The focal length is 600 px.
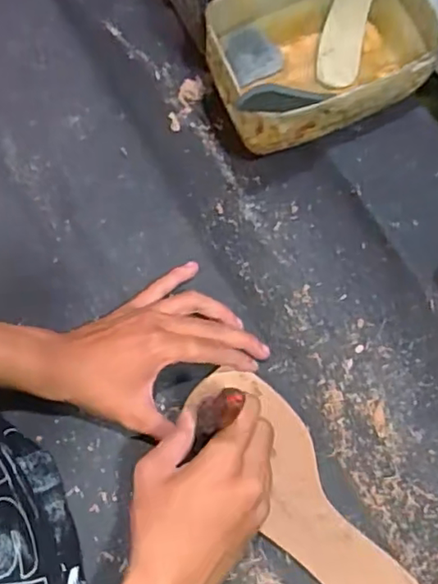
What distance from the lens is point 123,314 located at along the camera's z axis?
47.6 cm

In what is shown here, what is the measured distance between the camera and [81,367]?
0.44 m

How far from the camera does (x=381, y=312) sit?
0.54 meters

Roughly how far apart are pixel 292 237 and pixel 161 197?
125 mm

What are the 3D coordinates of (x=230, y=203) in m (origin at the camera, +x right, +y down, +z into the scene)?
(0.009, -0.079, 0.583)

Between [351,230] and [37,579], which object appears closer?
[37,579]

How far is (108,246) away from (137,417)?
0.16m

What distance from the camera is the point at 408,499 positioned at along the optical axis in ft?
1.55

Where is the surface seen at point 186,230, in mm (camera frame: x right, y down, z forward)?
(-29, -50, 542)

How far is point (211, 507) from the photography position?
1.128ft

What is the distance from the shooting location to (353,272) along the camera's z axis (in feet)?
1.81

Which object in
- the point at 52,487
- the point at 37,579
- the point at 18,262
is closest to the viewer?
the point at 37,579

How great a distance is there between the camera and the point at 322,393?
1.633ft

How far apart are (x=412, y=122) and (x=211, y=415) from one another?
1.160 feet

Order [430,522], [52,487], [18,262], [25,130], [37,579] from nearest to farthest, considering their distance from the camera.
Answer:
[37,579], [52,487], [430,522], [18,262], [25,130]

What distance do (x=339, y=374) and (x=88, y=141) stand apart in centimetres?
31.2

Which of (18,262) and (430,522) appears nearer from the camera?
(430,522)

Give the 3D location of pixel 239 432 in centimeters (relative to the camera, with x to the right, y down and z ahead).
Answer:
(1.3, 8.7, 35.8)

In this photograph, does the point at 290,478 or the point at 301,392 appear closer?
the point at 290,478

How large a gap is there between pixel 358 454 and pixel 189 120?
0.36 meters

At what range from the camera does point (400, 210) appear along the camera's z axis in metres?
0.55

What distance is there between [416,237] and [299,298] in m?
0.11

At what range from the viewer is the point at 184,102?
2.066 ft
